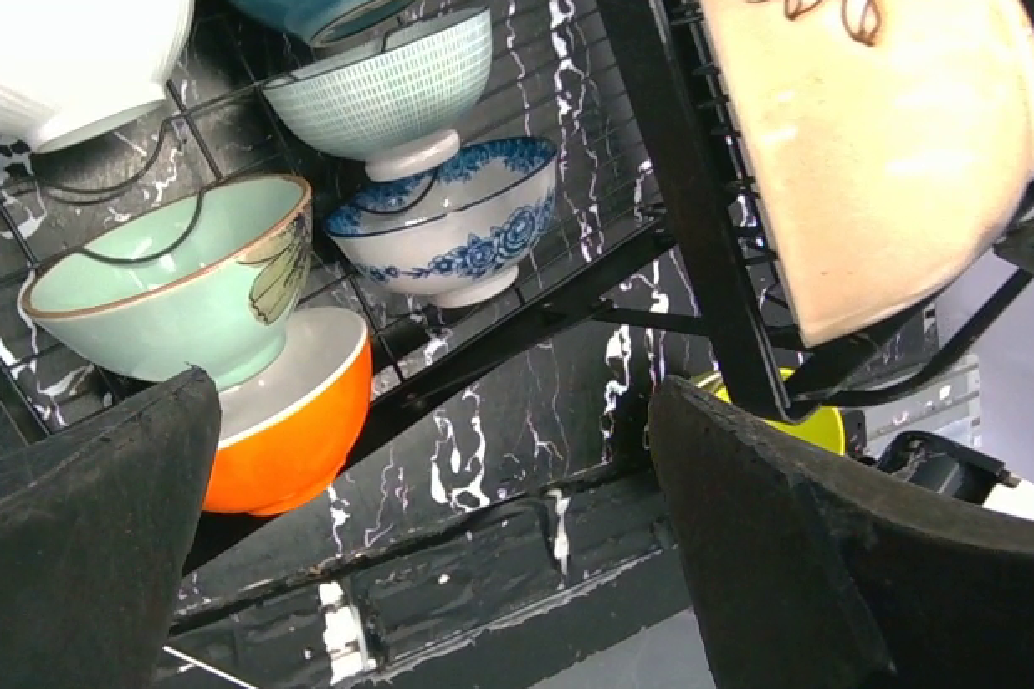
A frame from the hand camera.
How wide is the mint-green bowl near (193,308) where the fingers would close on it? I need it in inches.
Answer: 3.7 inches.
How wide is the blue-and-white patterned bowl near (439,229) where the fingers would close on it? I need it in inches.
Answer: 2.6 inches.
Please, the length of the blue-and-white patterned bowl near (439,229)? I need it in inches.
Answer: 3.8 inches.
Tell me which of the white bowl near (15,4) and the blue-and-white patterned bowl near (439,229) sits nearer to the lens.
Answer: The white bowl.
